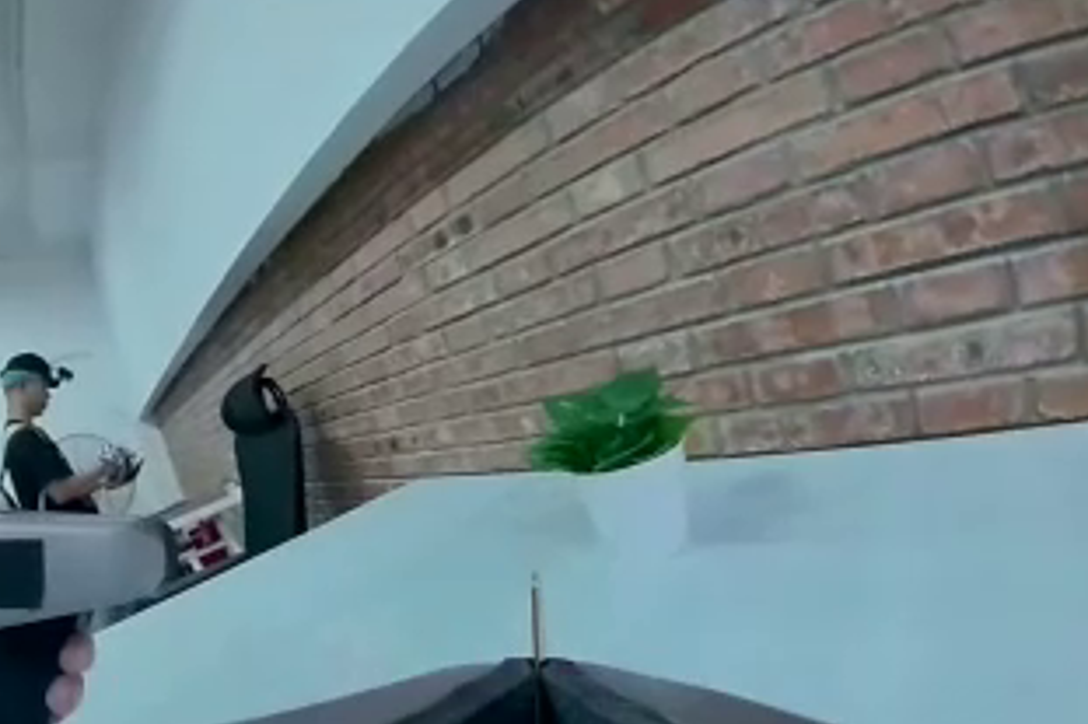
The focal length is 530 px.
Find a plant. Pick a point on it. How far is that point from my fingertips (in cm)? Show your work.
Where the fingertips would meet: at (523, 653), depth ~ 10.7 cm
Plant: at (624, 424), depth ~ 43.7 cm
Forward = object depth - fingertip depth = 43.7 - 10.7 = 33.0 cm
Right of the fingertips ~ 6.3 cm
Down from the fingertips ~ -3.6 cm
Total distance = sqrt(forward**2 + right**2 + down**2) = sqrt(33.0**2 + 6.3**2 + (-3.6)**2) = 33.8 cm
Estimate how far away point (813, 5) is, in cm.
43.4
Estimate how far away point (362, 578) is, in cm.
64.0
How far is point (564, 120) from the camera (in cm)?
66.3
